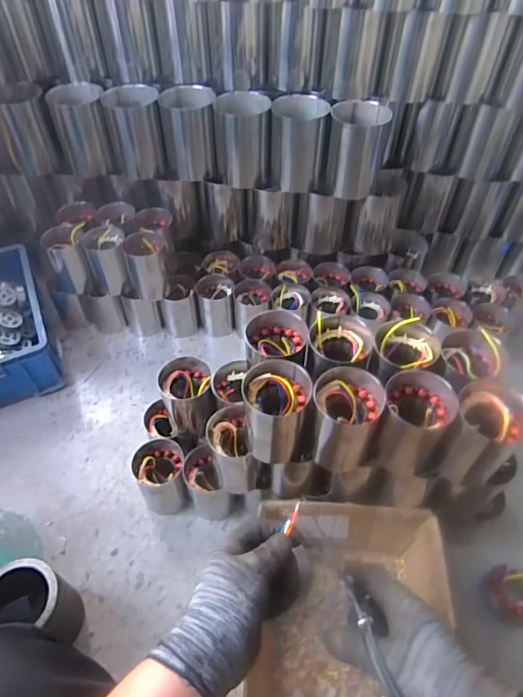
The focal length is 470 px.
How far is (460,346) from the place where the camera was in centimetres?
70.4

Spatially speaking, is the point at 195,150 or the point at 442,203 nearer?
the point at 195,150

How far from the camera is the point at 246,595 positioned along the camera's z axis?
0.373m

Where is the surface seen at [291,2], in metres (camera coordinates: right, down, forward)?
(0.057, -0.655, 0.889)

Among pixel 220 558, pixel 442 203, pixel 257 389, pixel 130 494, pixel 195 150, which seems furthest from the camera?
pixel 442 203

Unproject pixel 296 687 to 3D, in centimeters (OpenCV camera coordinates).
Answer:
(5.1, 50.4, 69.8)

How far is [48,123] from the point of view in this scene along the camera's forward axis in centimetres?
99.8

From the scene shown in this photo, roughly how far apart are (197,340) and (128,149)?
46.1 cm

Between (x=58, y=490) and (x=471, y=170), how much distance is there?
3.668 ft

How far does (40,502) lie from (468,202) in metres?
1.141

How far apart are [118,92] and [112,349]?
56.9 cm

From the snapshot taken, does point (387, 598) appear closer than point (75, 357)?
Yes

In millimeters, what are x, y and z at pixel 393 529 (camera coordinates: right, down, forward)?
(221, 301, 783)

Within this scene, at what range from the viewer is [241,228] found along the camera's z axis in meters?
1.156

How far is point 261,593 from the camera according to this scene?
0.384 metres

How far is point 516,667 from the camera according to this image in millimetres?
734

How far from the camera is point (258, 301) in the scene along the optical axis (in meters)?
1.126

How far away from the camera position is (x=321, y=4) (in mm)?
876

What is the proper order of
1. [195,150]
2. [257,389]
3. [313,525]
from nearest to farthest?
[257,389]
[313,525]
[195,150]

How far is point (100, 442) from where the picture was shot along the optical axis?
97.2cm

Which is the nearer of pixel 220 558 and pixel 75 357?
pixel 220 558

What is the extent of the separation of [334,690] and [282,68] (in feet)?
3.695

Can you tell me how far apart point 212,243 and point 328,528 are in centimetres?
73.5
